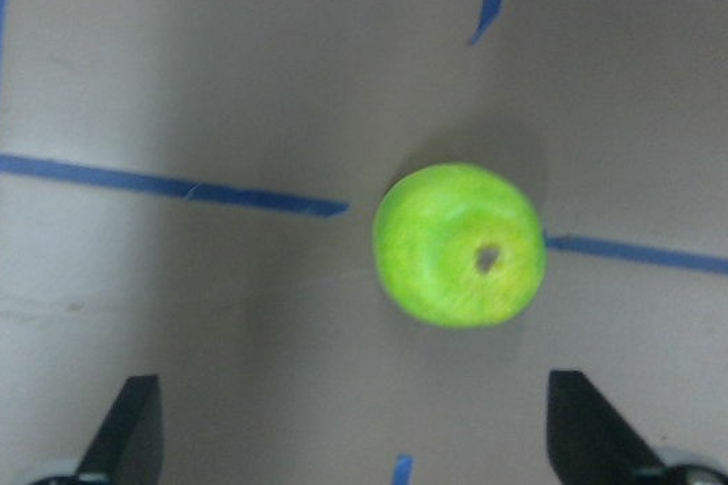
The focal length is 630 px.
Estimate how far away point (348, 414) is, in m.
0.353
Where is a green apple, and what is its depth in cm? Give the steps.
Pixel: (458, 247)
Endpoints: (374, 245), (544, 245)
Size in pixels = 544 − 374 = 170 px
Actual size ≈ 7.7 cm
Distance from the camera = focal length × actual size / size in pixels = 630 × 7.7 / 170 = 28.5 cm
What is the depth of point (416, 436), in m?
0.358
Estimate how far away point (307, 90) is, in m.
0.327
